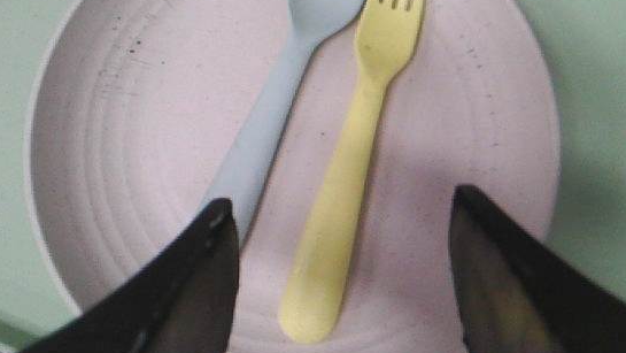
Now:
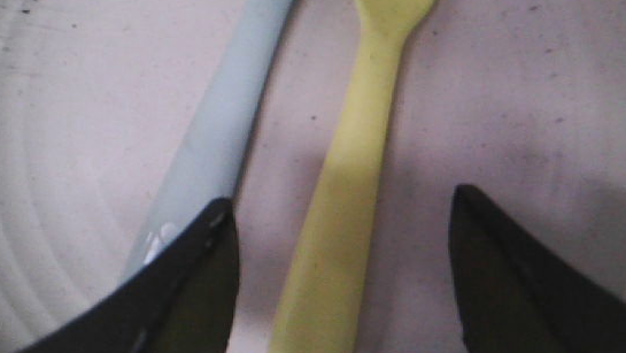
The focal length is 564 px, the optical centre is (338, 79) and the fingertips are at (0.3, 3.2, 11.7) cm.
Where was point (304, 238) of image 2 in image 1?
[312, 216]
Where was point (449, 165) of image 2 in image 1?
[417, 171]
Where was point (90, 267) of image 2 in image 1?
[162, 229]
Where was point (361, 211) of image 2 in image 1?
[353, 200]
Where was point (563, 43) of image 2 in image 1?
[498, 91]
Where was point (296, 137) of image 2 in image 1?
[310, 146]
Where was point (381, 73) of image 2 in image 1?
[371, 105]
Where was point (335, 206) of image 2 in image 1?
[335, 196]
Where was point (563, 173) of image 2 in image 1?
[496, 180]
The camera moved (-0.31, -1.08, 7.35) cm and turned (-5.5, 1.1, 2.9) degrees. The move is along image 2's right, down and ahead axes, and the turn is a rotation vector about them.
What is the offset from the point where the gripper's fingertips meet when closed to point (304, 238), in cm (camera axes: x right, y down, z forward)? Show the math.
Same point in image 1: (312, 216)
Lens distortion: small
Without the rotation = (312, 216) rotated by (5.5, -1.1, -2.9) degrees = (307, 161)
Shift in y = 161 − 238 = -77 px
Pixels from centre = 161 − 79 = 82 px
Depth = (focal length × move down − pixels from centre × move ahead) ÷ shift = (564 × (-1.08) − 82 × 7.35) ÷ (-77) = (-609.12 − 602.7) ÷ (-77) = -1211.82 ÷ (-77) = 15.7 cm
Right of the camera = (x − centre x) × depth ÷ focal length = (304 − 338) × 15.7 ÷ 564 = -0.9 cm
Down from the camera = (y − centre y) × depth ÷ focal length = (238 − 79) × 15.7 ÷ 564 = 4.4 cm
From the fingertips = (right, down, depth) − fingertips = (-0.9, 4.4, 15.7) − (0.3, 3.2, 11.7) = (-1.2, 1.2, 4.0) cm
Between the fingers? no
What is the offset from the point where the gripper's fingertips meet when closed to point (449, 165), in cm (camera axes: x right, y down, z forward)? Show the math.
Same point in image 1: (417, 171)
Lens distortion: small
Without the rotation = (417, 171) rotated by (5.5, -1.1, -2.9) degrees = (408, 112)
Shift in y = 112 − 165 = -53 px
Pixels from centre = 112 − 79 = 33 px
Depth = (focal length × move down − pixels from centre × move ahead) ÷ shift = (564 × (-1.08) − 33 × 7.35) ÷ (-53) = (-609.12 − 242.55) ÷ (-53) = -851.67 ÷ (-53) = 16.1 cm
Right of the camera = (x − centre x) × depth ÷ focal length = (449 − 338) × 16.1 ÷ 564 = 3.2 cm
Down from the camera = (y − centre y) × depth ÷ focal length = (165 − 79) × 16.1 ÷ 564 = 2.5 cm
From the fingertips = (right, down, depth) − fingertips = (3.2, 2.5, 16.1) − (0.3, 3.2, 11.7) = (2.9, -0.7, 4.4) cm
Between the fingers? no
